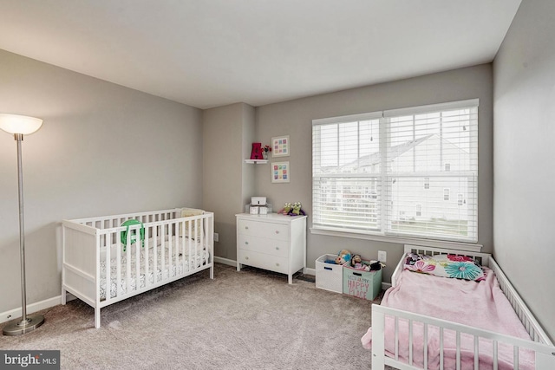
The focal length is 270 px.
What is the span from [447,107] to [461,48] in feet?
1.89

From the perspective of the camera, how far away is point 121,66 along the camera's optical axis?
2.57m

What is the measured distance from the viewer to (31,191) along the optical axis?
2.44 metres

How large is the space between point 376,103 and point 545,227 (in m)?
2.06

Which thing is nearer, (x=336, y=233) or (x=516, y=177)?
(x=516, y=177)

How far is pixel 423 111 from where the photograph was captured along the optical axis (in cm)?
275

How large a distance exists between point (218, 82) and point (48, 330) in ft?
9.00

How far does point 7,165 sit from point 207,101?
221 centimetres

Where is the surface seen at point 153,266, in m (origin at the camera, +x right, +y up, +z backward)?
(-1.22, -0.80, -2.63)

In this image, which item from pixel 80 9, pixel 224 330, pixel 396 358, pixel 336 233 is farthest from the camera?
pixel 336 233

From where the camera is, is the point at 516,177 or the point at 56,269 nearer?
the point at 516,177

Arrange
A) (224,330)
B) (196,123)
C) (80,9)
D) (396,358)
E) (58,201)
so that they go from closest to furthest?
(396,358) < (80,9) < (224,330) < (58,201) < (196,123)

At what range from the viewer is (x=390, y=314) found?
4.61 ft

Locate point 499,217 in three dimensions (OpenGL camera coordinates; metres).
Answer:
(1.88, -0.28, -2.27)

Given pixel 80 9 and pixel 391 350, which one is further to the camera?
pixel 80 9

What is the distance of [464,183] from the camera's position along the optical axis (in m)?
2.58

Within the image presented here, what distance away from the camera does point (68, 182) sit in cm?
268

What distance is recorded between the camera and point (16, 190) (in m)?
2.36

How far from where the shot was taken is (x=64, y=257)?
2602mm

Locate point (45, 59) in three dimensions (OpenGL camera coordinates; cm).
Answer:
(-212, 115, -245)

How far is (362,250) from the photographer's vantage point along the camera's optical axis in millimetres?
3131

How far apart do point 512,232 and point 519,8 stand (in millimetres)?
1467

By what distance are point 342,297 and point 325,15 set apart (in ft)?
8.39
